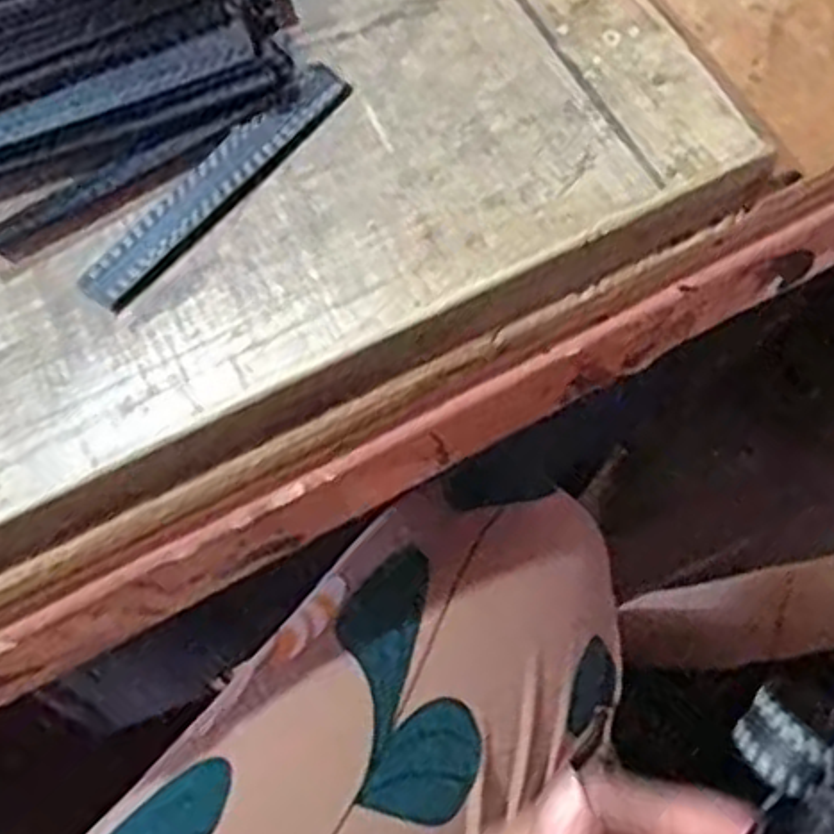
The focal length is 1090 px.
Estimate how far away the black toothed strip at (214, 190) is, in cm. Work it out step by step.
Opposite edges: (91, 301), (335, 72)
Physical size ≈ 9.1 cm
Size in pixels = √((335 − 91)² + (301 − 72)²) = 335 px
Depth = focal length × physical size ÷ size in pixels = 1090 × 9.1 ÷ 335 = 29.6 cm
